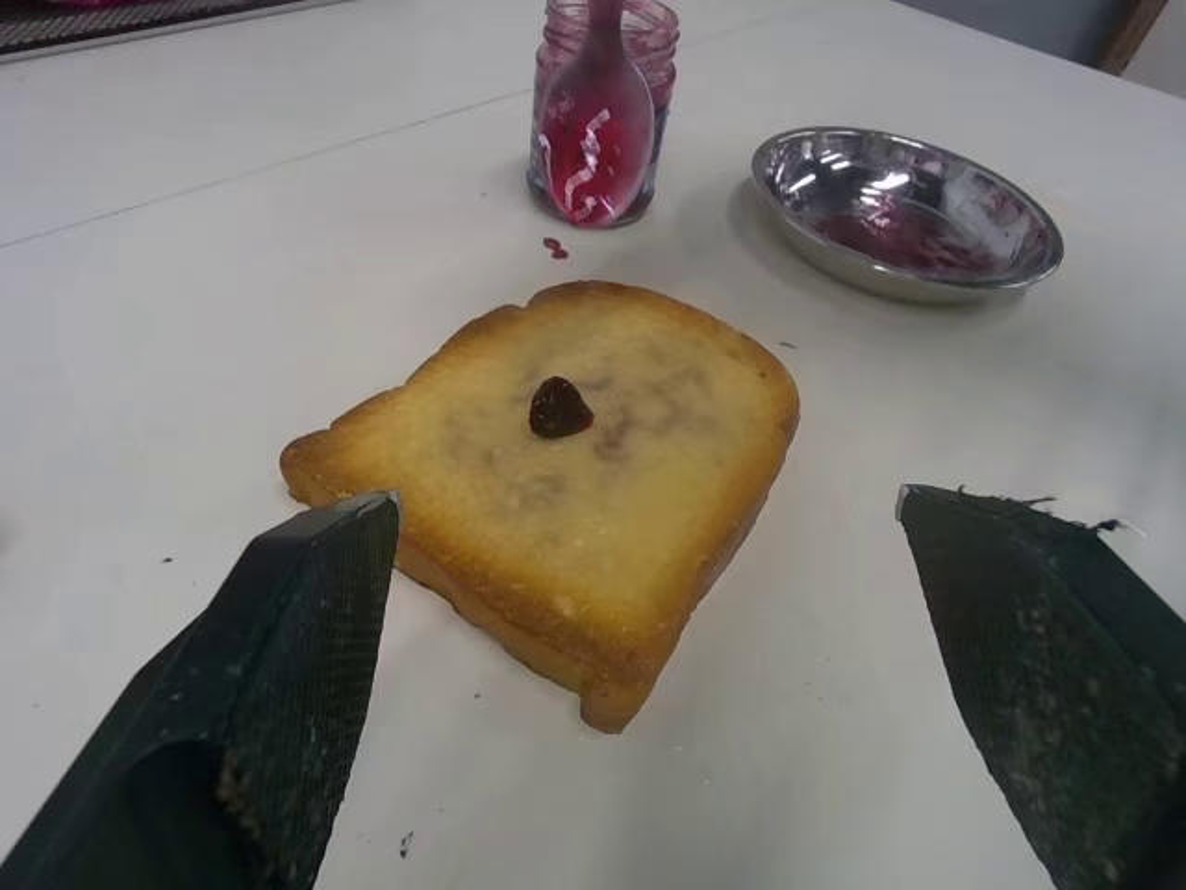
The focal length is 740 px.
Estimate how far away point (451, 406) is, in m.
0.210
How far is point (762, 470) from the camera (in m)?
0.210
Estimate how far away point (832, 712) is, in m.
0.180
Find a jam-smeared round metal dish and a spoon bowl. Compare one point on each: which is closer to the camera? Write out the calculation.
Jam-smeared round metal dish: at (908, 210), depth ≈ 36.1 cm
Spoon bowl: at (605, 125), depth ≈ 28.4 cm
Comparison: 28.4 < 36.1
Answer: spoon bowl
